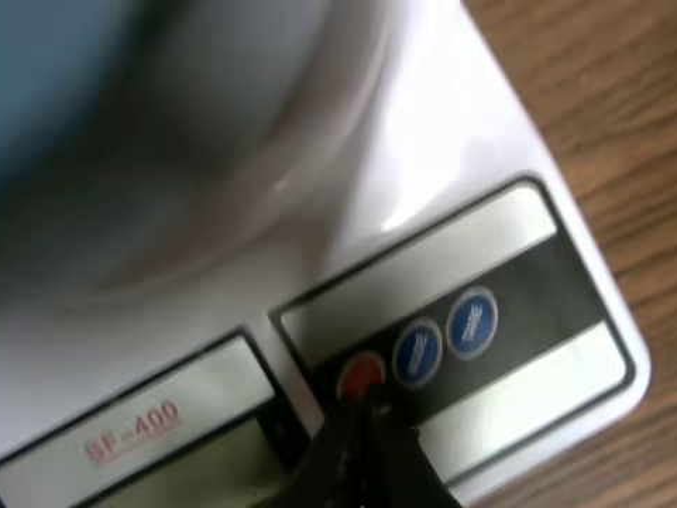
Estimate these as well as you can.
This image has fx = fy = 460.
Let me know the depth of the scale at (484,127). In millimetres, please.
Depth: 101 mm.

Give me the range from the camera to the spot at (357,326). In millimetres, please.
Somewhere near 103 mm.

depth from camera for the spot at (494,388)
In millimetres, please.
The depth is 102 mm.

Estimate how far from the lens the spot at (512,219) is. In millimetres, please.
I'd estimate 100 mm.

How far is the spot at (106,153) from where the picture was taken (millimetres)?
Close to 102 mm.

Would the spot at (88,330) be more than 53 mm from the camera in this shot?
Yep.

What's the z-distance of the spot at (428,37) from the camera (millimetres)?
That's 103 mm.

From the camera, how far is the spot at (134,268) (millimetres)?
About 103 mm from the camera.

